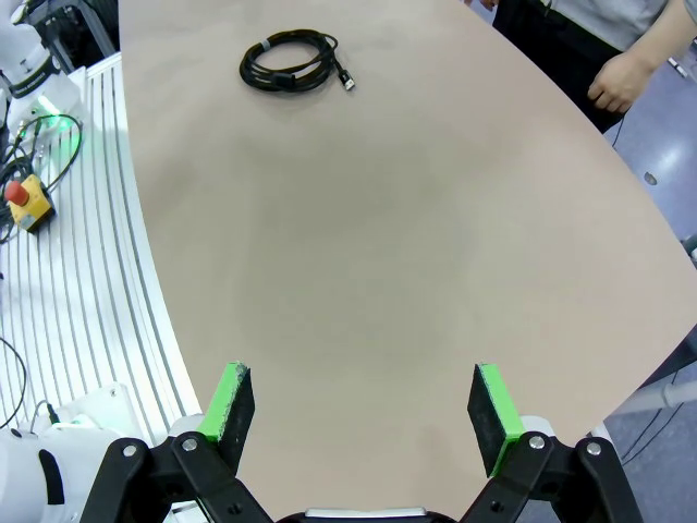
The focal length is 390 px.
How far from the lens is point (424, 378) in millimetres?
348

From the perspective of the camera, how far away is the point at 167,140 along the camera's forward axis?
0.460 meters

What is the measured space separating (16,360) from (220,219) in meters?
0.494

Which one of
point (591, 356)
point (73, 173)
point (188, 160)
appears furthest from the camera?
point (73, 173)

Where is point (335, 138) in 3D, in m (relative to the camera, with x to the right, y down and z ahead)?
(-0.016, -0.158, 0.449)

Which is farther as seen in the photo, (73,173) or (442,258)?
(73,173)

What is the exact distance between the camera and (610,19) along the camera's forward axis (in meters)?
0.451

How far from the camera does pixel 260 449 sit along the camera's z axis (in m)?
0.325

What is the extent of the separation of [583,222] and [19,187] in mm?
877

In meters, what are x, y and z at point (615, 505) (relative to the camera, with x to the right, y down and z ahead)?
(0.067, 0.058, 0.070)

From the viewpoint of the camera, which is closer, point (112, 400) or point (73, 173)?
point (112, 400)

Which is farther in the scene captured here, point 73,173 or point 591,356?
point 73,173

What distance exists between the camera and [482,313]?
0.369 metres

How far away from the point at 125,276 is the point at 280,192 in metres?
0.319

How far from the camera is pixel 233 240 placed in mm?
402

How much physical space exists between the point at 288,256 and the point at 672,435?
1605 mm

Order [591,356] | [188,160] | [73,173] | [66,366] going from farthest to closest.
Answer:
[73,173]
[66,366]
[188,160]
[591,356]

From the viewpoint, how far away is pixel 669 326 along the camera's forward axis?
35.5cm

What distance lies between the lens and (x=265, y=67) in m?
0.505

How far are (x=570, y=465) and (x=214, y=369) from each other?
0.326 metres

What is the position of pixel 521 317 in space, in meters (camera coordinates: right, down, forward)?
(0.172, 0.045, 0.367)

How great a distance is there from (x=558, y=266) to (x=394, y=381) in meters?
0.216

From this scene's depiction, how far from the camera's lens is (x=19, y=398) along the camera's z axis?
47.4 centimetres
